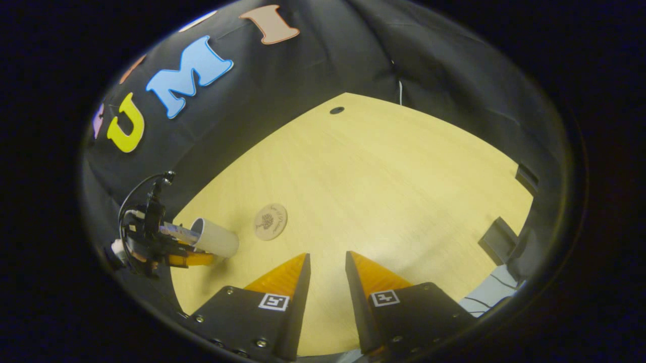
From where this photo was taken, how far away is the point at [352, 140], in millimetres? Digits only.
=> 402
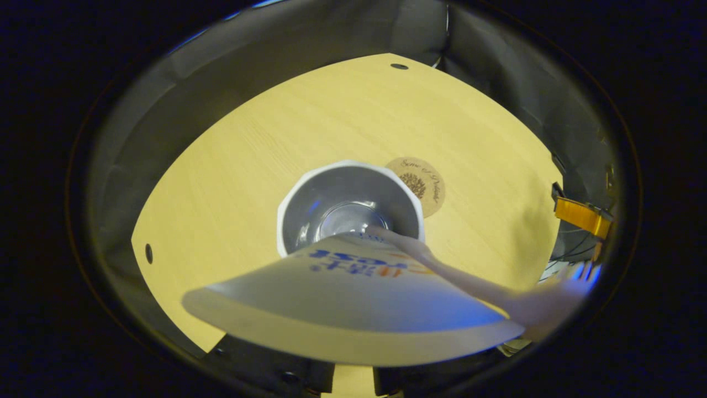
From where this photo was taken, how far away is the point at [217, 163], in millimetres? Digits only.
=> 283
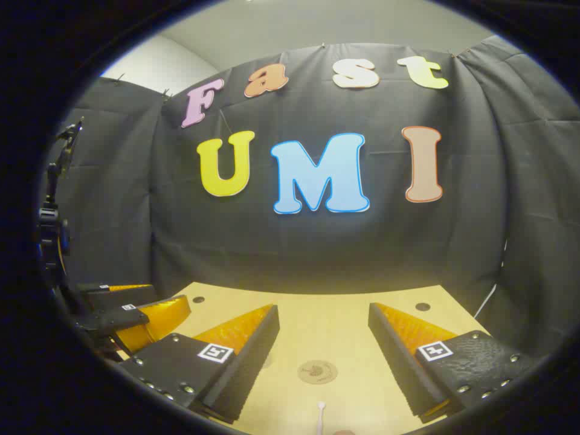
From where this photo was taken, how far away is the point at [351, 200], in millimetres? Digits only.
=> 655
